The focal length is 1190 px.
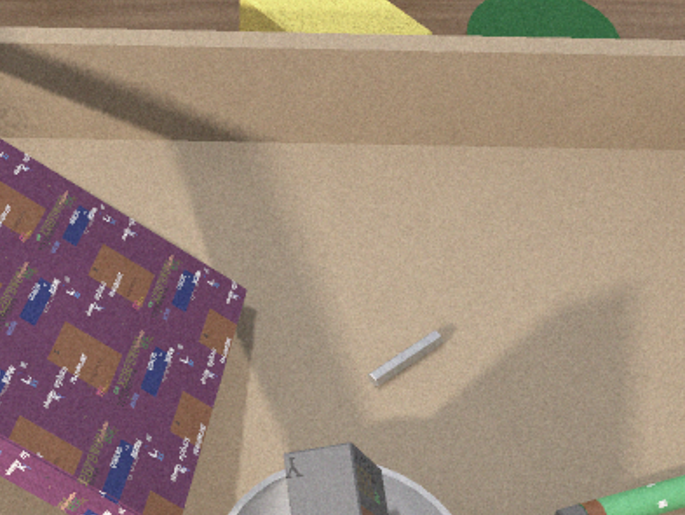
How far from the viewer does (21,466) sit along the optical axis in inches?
17.64

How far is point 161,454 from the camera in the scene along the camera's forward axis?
0.483 metres

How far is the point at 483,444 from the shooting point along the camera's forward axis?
0.570 meters

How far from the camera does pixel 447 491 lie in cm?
55.3

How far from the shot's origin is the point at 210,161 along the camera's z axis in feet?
2.175

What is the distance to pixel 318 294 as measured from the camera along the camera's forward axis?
0.614m

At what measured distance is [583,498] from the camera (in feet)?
1.831

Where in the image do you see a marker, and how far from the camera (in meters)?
(659, 498), 0.548 meters

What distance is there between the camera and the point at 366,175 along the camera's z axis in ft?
2.189
